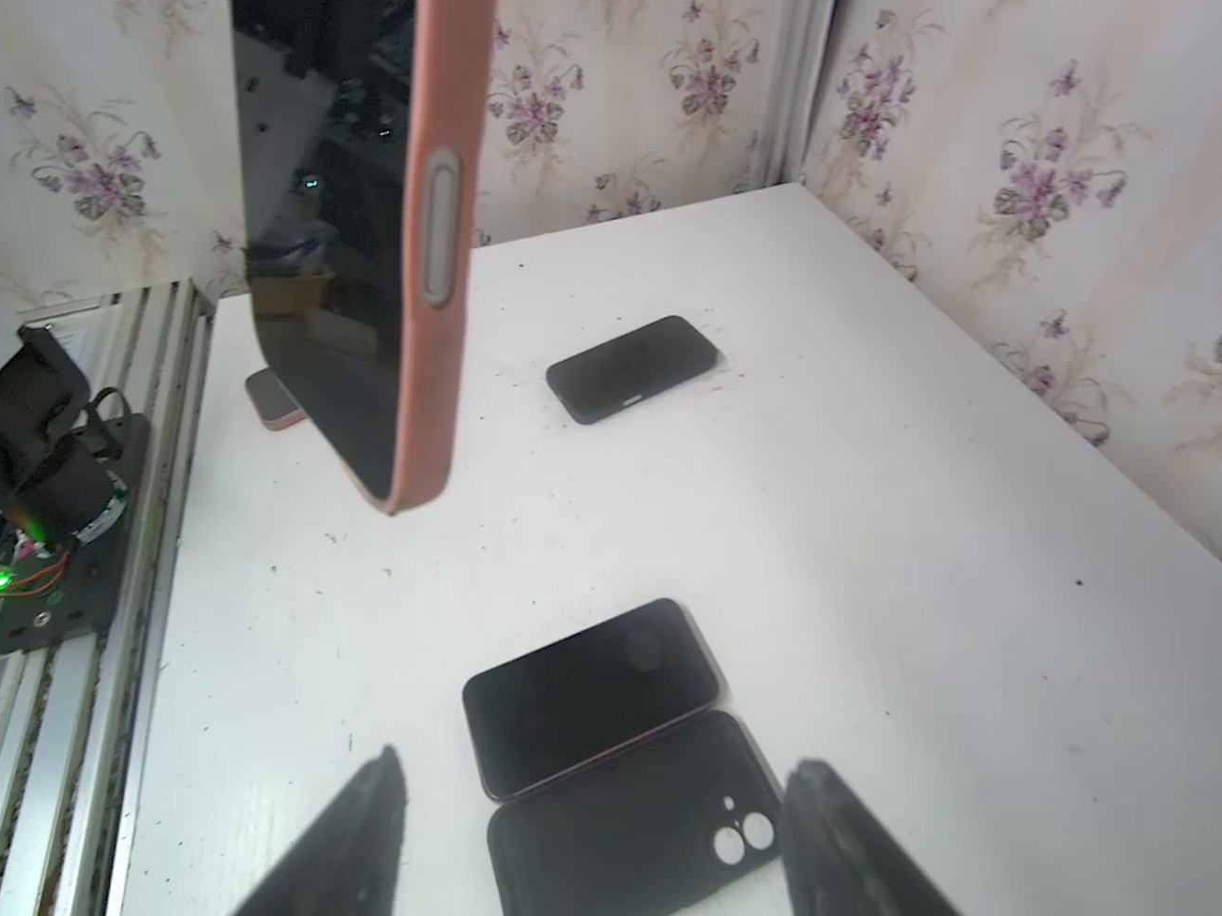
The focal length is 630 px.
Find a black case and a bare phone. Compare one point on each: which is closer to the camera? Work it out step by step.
Black case: pixel (602, 848), depth ≈ 33.0 cm
Bare phone: pixel (614, 375), depth ≈ 56.4 cm
Comparison: 33.0 < 56.4
Closer: black case
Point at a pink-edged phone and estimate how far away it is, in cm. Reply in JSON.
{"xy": [345, 254], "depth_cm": 10.7}
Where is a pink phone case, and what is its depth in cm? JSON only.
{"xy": [433, 395], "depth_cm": 10.2}
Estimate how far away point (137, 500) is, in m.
0.494
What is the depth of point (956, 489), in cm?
48.3
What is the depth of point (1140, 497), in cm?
47.3
